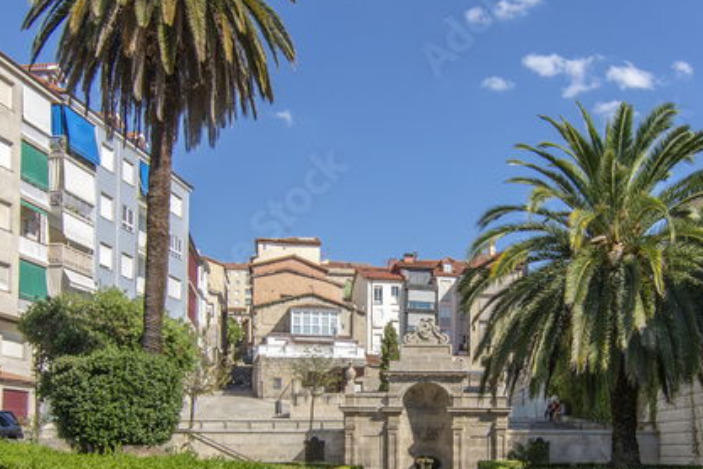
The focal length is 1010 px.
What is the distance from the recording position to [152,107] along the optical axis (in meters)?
21.5

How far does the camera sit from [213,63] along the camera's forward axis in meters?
21.4

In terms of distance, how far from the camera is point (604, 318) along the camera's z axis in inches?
798

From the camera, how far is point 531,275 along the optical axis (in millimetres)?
21995

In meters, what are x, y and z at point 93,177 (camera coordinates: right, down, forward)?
(-12.29, -2.69, 48.95)

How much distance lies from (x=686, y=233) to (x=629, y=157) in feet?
7.69

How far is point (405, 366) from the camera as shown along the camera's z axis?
3225 cm

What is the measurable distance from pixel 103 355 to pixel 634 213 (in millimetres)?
11667

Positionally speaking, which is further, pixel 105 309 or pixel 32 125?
pixel 32 125

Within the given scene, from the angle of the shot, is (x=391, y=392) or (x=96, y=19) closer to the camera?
(x=96, y=19)

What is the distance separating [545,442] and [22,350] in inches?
862

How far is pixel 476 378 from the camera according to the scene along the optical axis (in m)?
54.3

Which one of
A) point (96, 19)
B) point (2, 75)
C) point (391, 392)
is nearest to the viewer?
point (96, 19)

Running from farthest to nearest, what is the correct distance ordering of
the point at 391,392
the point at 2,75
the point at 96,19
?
the point at 2,75
the point at 391,392
the point at 96,19

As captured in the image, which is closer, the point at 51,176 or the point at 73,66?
the point at 73,66

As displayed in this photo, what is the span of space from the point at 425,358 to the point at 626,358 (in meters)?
12.8

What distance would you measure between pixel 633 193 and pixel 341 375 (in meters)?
38.9

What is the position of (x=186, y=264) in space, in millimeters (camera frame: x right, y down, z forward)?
(-9933, 1804, 61545)

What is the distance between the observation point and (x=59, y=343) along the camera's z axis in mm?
35460

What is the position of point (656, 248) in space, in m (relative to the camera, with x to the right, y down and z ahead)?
(6.05, 0.29, 19.61)

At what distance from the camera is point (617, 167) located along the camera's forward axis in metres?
21.0

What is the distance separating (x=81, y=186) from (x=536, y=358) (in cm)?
3145

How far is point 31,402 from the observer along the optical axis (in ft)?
141
